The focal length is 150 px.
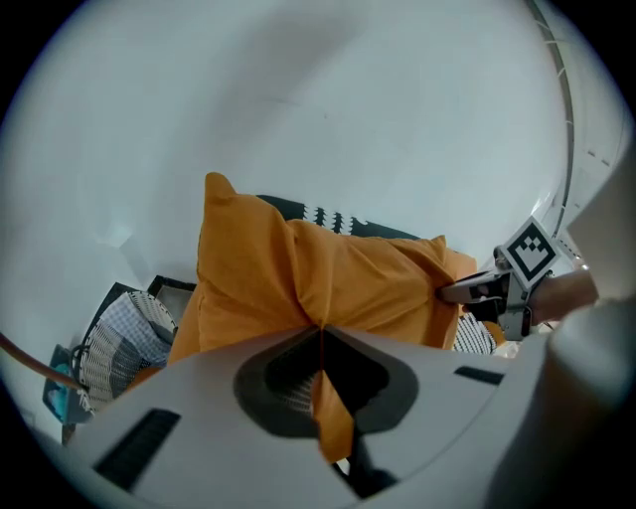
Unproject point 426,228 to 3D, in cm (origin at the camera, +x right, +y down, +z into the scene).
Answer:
(50.7, -12.5, 60.4)

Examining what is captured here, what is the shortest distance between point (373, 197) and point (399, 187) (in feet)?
0.363

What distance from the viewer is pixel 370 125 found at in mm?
336

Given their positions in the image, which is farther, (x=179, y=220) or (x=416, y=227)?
(x=416, y=227)

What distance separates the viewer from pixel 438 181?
464 millimetres

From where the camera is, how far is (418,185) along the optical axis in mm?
469

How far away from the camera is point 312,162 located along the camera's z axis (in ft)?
1.266

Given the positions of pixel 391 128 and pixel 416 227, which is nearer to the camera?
pixel 391 128

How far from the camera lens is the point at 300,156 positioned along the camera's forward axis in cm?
36.9

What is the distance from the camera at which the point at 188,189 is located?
1.134 feet

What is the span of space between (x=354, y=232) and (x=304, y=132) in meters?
0.334

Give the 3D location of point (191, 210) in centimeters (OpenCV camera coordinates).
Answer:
(-40.6, -14.3, 38.6)

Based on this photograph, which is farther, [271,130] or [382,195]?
[382,195]

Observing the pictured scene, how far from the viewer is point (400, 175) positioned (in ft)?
1.447

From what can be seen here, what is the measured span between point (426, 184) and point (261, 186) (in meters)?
0.588

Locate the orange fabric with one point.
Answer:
(326, 288)

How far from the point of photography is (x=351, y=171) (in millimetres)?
419

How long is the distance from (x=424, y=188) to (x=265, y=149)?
22.36 inches
